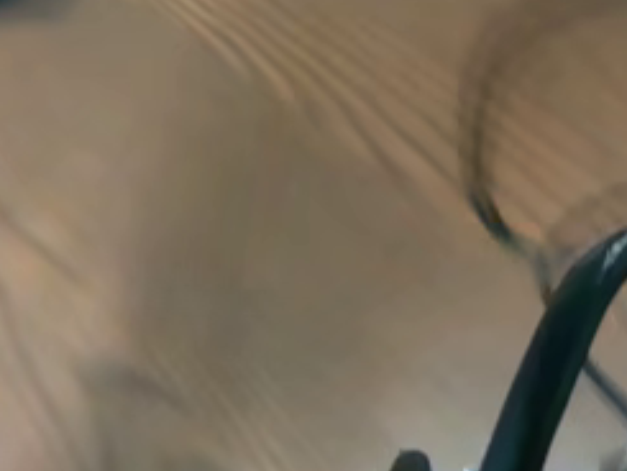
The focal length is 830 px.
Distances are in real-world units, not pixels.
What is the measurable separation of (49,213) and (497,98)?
0.366 meters

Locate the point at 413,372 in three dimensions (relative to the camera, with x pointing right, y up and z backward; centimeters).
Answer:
(5.2, -7.0, -42.5)

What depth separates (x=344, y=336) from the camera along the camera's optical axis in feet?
1.502

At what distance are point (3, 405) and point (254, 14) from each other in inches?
12.69

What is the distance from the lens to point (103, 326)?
0.580 metres

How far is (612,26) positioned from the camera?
415 mm

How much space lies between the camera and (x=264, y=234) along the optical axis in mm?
518

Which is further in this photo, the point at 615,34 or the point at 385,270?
the point at 385,270

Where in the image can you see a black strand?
(574, 321)

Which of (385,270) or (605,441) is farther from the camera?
(385,270)

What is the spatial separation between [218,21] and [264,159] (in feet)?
0.436

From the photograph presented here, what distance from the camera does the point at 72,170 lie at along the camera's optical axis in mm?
656

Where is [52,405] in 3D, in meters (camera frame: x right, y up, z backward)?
(-0.169, -0.113, -0.585)

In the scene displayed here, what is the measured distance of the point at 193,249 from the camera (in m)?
0.552

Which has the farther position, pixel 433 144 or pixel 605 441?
pixel 433 144

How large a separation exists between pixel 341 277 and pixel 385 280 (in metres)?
0.030

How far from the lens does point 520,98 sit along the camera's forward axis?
0.436 metres

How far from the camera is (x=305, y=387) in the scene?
1.519 feet
